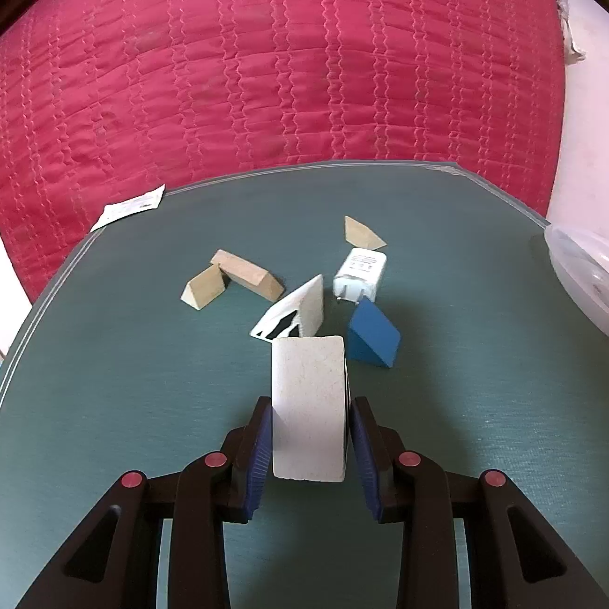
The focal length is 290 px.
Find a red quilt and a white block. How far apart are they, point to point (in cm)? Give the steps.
Red quilt: pixel (208, 115), depth ~ 42.0 cm
White block: pixel (309, 373), depth ~ 11.2 cm
Gap in the image plane ~ 48.1 cm
Depth gap = 42.0 - 11.2 = 30.8 cm
Total distance = sqrt(gap in the image plane**2 + depth gap**2) = sqrt(48.1**2 + 30.8**2) = 57.1 cm
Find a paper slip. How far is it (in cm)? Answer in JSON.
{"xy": [150, 199], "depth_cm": 43.0}
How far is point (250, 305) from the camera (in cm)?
21.4
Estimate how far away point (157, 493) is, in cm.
6.5
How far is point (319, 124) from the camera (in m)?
0.48
